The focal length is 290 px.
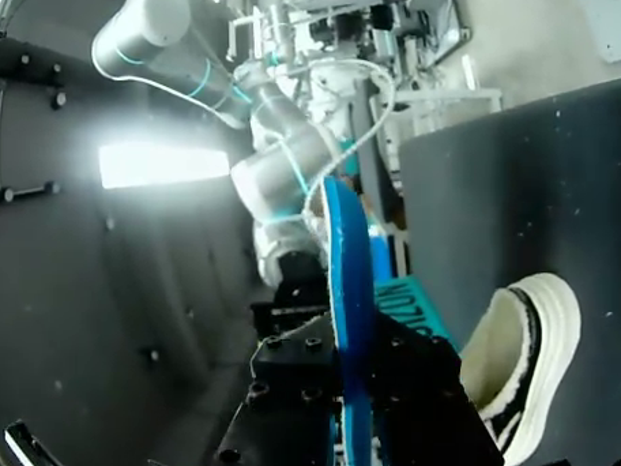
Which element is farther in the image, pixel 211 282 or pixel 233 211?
pixel 233 211

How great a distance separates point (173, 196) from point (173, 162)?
3.900 ft

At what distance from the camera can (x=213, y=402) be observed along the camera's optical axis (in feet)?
9.893

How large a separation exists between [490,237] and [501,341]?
0.138m

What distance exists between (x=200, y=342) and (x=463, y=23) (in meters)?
4.330

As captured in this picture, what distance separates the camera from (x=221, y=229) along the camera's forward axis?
4.494 metres

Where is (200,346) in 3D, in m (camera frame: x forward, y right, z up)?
(3.515, -1.525, -1.543)

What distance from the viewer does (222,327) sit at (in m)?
4.155

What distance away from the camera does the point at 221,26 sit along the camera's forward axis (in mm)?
3674

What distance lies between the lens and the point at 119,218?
8.036 feet

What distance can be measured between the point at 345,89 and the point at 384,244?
382.5 centimetres

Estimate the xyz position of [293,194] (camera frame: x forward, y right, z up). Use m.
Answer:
(0.437, -0.026, 0.059)

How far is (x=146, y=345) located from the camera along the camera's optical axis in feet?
8.492

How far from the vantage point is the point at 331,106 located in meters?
4.659

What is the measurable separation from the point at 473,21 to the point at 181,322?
158.85 inches

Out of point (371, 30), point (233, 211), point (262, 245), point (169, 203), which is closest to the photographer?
point (262, 245)

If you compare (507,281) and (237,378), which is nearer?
(507,281)

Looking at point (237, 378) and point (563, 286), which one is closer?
point (563, 286)

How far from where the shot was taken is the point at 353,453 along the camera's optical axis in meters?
0.091

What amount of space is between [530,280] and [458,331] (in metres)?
0.296

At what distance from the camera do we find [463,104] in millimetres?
1503

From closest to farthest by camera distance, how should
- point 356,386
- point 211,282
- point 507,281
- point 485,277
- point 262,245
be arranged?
point 356,386 → point 507,281 → point 485,277 → point 262,245 → point 211,282

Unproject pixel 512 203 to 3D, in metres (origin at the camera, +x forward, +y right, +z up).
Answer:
(0.221, 0.188, 0.025)
